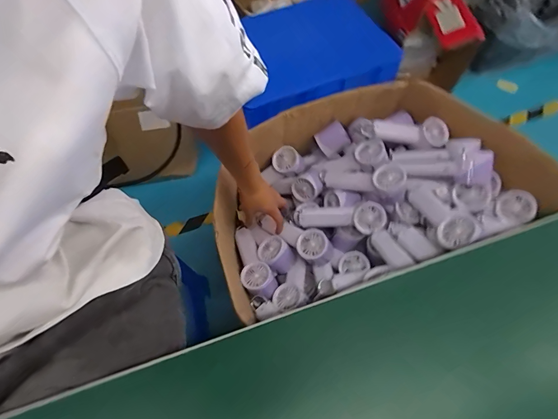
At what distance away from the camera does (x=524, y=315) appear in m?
0.880

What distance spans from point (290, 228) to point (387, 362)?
58.1cm

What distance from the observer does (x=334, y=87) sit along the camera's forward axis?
928 millimetres

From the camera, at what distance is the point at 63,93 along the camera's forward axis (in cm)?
18.6

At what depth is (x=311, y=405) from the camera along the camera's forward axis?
3.253ft

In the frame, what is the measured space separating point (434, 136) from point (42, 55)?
0.755m

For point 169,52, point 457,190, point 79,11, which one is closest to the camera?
point 79,11

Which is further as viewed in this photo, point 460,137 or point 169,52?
point 460,137

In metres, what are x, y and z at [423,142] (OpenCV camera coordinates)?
(0.312, -0.146, 0.763)

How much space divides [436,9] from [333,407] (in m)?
1.299

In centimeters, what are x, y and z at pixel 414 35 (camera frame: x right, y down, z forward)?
(47.4, -61.7, 123.1)

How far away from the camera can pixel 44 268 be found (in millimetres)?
275

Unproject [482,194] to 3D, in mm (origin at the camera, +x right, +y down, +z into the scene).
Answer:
(372, -27, 651)

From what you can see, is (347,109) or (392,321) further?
(392,321)

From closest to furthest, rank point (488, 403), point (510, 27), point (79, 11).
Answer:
point (79, 11) → point (488, 403) → point (510, 27)

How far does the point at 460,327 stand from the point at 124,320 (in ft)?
3.092

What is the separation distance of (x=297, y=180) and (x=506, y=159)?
1.316 feet

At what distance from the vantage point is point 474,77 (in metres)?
1.419

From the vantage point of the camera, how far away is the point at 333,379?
1019 millimetres

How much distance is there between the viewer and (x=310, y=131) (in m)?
0.781

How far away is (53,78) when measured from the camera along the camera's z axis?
0.588 feet

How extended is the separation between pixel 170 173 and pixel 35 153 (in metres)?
0.876

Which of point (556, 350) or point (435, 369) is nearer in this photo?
point (556, 350)
